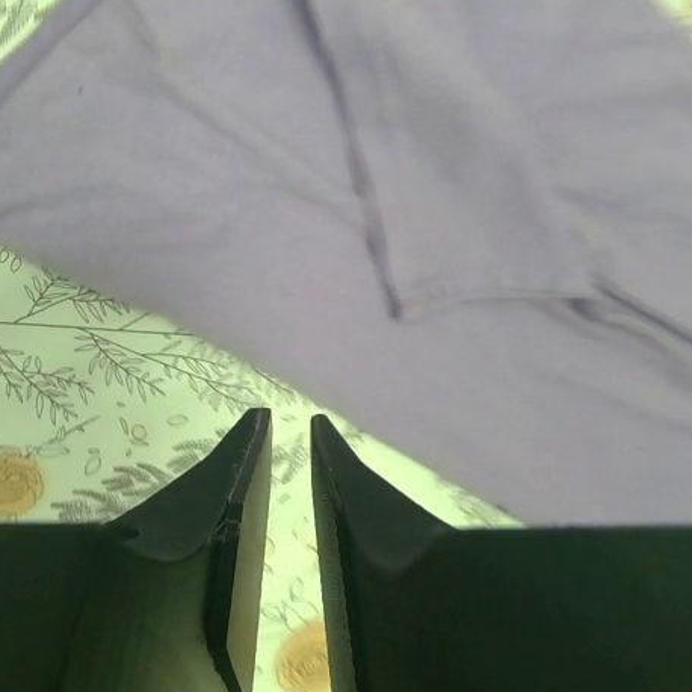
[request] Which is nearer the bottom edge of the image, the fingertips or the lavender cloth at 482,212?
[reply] The fingertips are nearer the bottom of the image than the lavender cloth at 482,212.
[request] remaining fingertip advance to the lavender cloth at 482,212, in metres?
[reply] 0.131 m ahead.
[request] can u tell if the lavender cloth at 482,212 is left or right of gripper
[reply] Right, I think.
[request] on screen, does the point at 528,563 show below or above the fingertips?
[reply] The point at 528,563 appears below the fingertips in the image.
